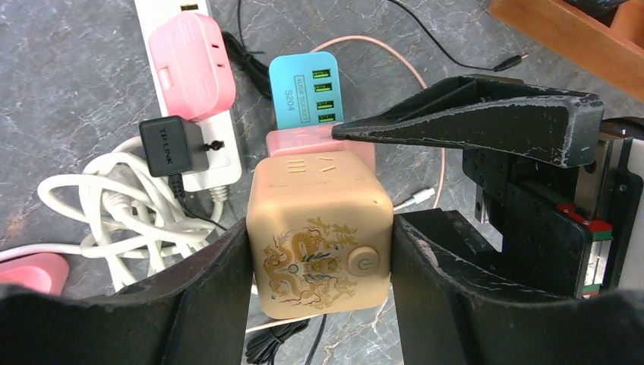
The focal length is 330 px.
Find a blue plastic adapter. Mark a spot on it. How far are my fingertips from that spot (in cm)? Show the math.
Where the fingertips would meet: pixel (322, 224), depth ≈ 14.9 cm
Blue plastic adapter: pixel (302, 74), depth ≈ 21.8 cm
Ahead = object depth - fingertip depth = 21.8 - 14.9 = 6.9 cm
Right of the fingertips ≈ -1.4 cm
Down from the fingertips ≈ -9.1 cm
Straight-line distance = sqrt(ahead^2 + right^2 + down^2) = sqrt(6.9^2 + (-1.4)^2 + (-9.1)^2) = 11.5 cm
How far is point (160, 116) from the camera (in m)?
0.269
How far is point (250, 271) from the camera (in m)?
0.122
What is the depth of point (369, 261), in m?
0.127
